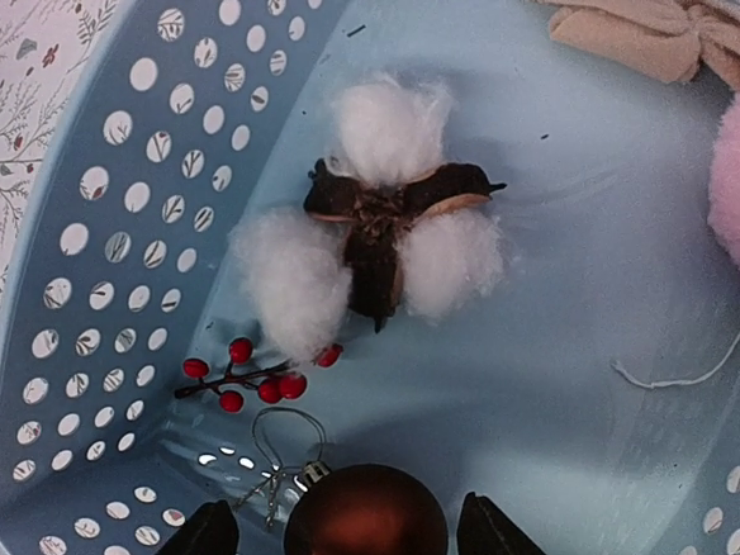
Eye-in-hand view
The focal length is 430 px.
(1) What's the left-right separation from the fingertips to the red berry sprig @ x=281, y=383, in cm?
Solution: 2.0 cm left.
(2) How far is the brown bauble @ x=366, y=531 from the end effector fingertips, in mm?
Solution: 12 mm.
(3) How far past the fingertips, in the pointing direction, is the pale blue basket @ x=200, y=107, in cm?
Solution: 6.4 cm.
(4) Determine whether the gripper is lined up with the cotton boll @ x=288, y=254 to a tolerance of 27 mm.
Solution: No.
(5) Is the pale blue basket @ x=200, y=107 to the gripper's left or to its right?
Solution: Left.
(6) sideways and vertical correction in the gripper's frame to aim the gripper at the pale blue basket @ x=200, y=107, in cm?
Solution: 4.1 cm left, then 9.0 cm up.
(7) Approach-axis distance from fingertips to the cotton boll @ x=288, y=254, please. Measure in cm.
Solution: 5.6 cm.
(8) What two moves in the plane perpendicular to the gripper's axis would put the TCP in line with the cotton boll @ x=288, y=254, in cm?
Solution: 1.6 cm left, then 4.7 cm up.
